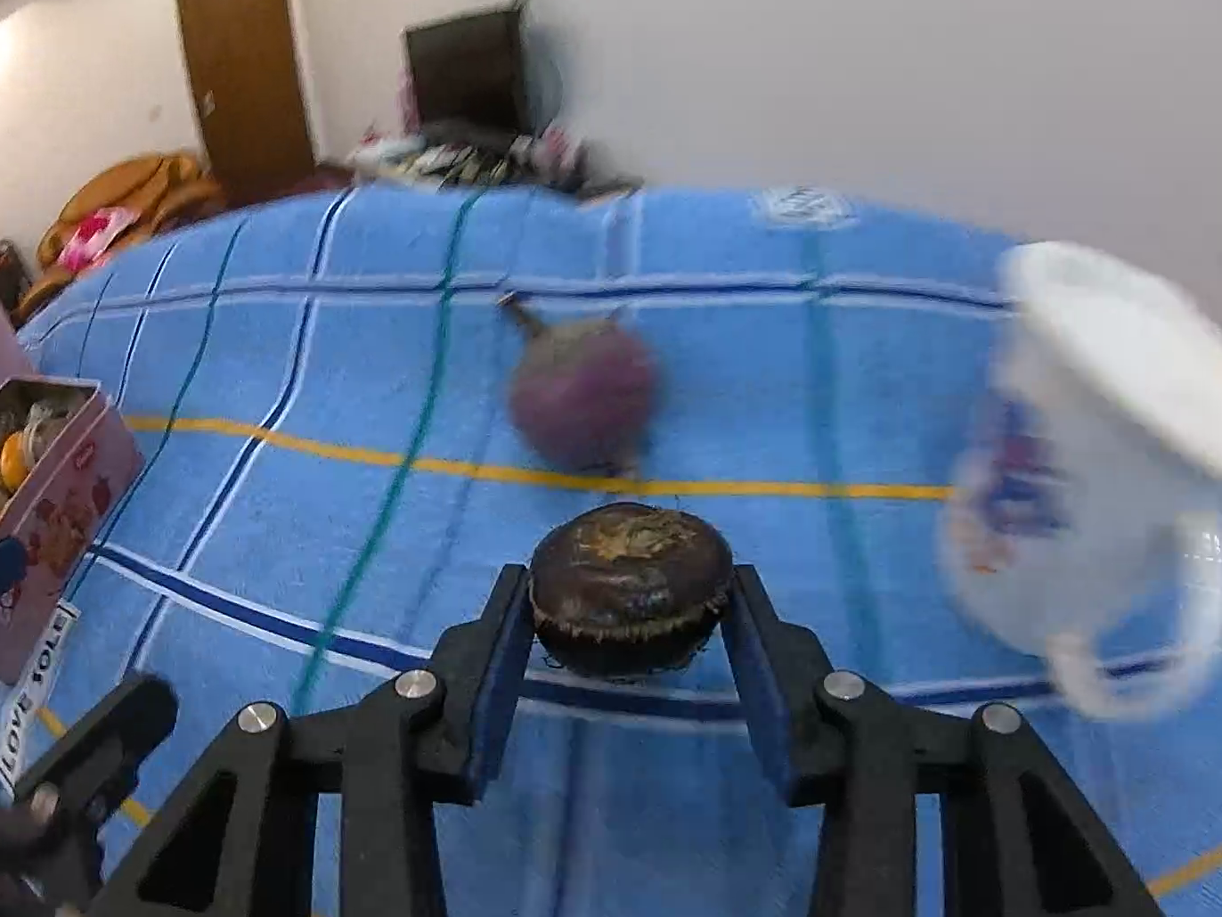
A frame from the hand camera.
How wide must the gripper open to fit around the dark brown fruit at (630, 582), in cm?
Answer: around 3.9 centimeters
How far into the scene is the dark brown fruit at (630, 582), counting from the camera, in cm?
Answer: around 10.1 centimeters
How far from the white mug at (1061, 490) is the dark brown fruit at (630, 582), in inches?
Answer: around 4.2 inches
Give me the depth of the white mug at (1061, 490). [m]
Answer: around 0.102 meters
